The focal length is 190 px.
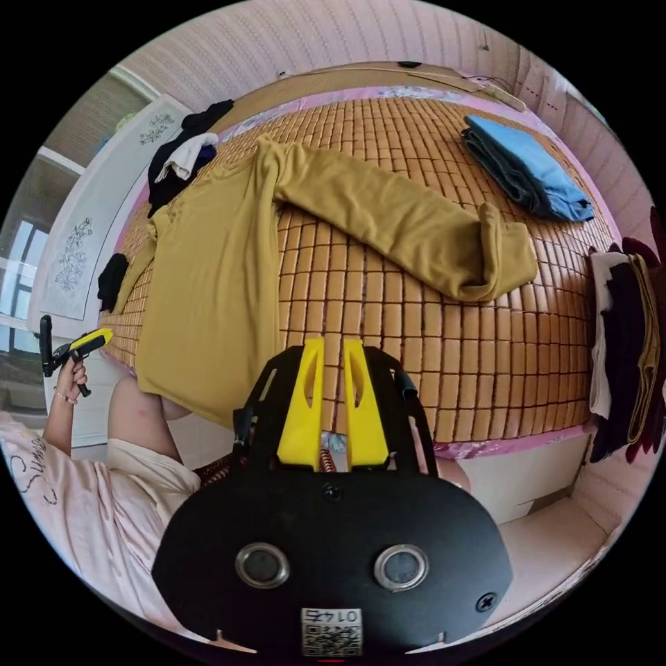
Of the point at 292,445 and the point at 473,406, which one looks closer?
the point at 292,445

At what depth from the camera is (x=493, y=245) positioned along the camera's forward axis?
0.168 m

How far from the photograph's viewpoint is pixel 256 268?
261 mm

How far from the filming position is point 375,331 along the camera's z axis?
222 mm

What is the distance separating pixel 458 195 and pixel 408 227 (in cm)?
11.9

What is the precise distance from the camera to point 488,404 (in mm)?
177

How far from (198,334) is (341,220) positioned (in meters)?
0.291

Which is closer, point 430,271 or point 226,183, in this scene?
point 430,271

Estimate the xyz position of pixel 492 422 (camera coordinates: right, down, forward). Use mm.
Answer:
(189, 99, 172)

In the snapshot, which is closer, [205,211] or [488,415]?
[488,415]

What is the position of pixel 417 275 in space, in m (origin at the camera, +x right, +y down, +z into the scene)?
(0.100, -0.076, 0.212)

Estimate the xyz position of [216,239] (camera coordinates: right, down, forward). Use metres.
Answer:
(-0.226, -0.191, 0.305)

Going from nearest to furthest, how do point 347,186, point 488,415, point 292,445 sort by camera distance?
point 292,445, point 488,415, point 347,186

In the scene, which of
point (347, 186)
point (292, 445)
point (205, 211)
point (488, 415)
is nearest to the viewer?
point (292, 445)

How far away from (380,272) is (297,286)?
110 mm

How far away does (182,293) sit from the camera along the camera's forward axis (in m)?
0.312

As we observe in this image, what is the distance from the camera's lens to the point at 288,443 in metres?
0.062

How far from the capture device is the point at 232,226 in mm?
300

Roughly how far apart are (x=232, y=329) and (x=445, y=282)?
296mm

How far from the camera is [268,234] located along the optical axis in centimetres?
25.5

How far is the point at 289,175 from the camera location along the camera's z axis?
0.917 feet

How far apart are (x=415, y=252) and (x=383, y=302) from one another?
75 mm

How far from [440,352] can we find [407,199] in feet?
0.694
